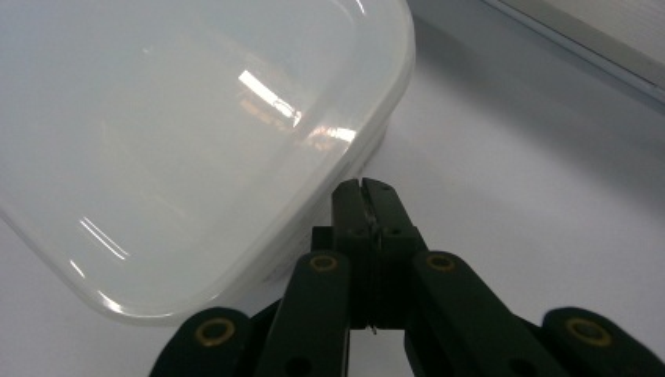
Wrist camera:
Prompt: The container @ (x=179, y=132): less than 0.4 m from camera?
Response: Yes

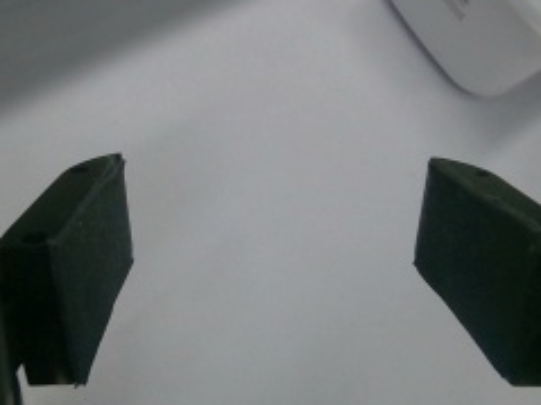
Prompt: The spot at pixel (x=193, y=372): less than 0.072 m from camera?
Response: No

